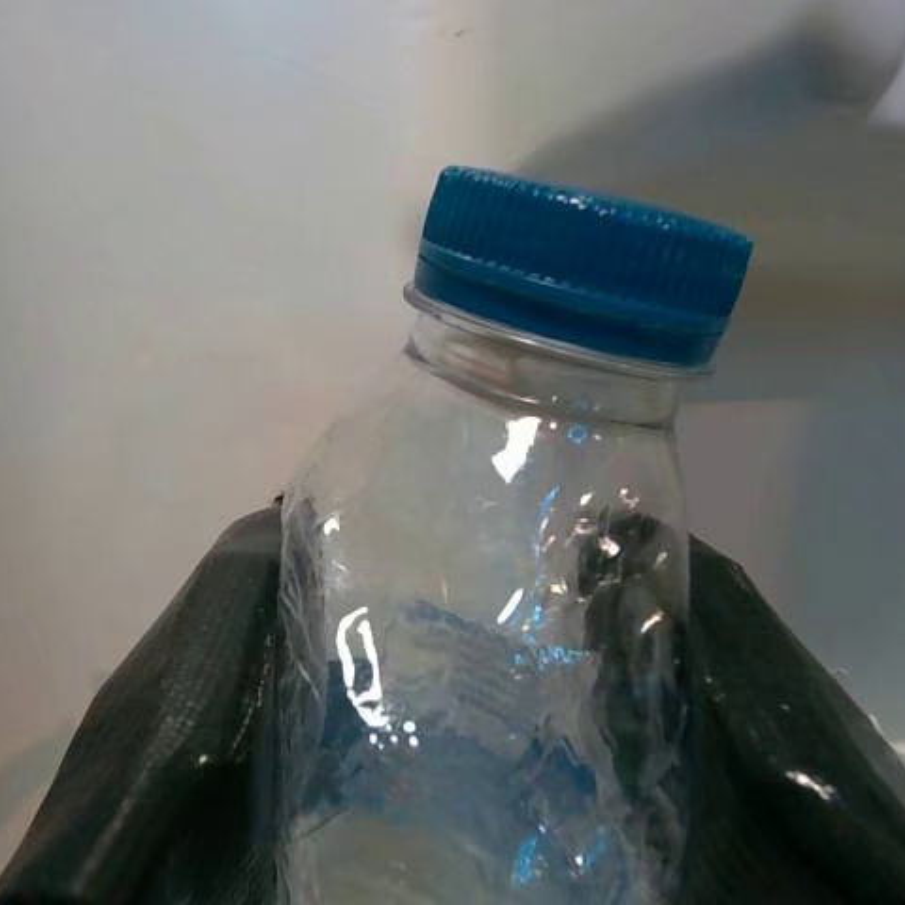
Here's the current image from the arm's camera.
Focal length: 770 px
The real-world length of the blue cap comes to approximately 1.1 inches.
The picture puts the blue cap at a depth of 2.6 inches.
The physical width of the blue cap comes out to 0.5 inches.
